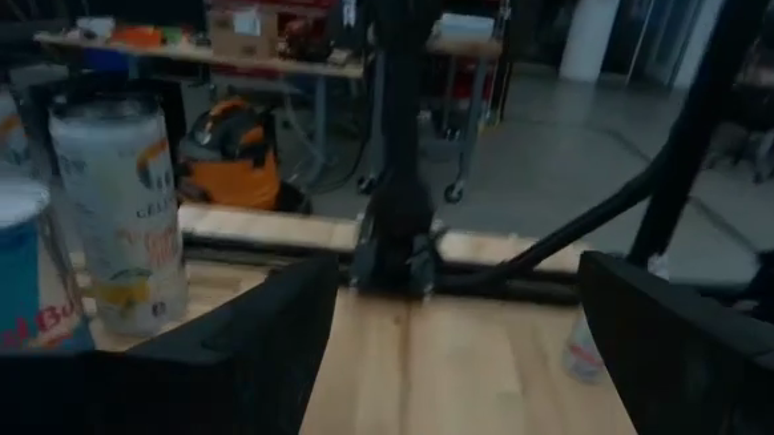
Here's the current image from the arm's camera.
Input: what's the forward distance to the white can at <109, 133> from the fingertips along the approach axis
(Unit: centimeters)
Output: Looks like 13.9 centimeters.
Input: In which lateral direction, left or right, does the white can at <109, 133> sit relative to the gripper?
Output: The white can at <109, 133>? left.
